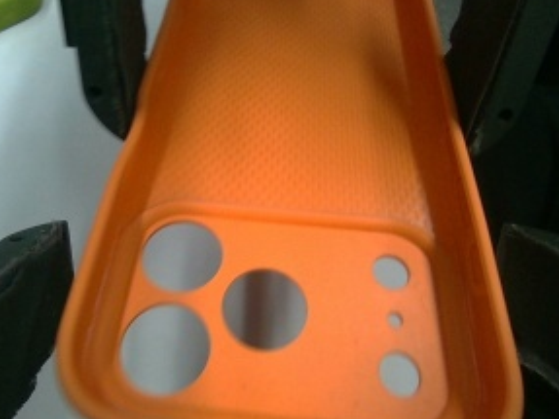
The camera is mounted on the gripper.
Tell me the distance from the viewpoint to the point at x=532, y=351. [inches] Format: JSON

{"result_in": 3.1}

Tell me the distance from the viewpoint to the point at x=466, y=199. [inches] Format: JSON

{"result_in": 3.5}

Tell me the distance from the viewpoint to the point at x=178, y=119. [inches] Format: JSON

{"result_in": 4.0}

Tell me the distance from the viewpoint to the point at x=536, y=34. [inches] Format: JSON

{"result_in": 3.2}

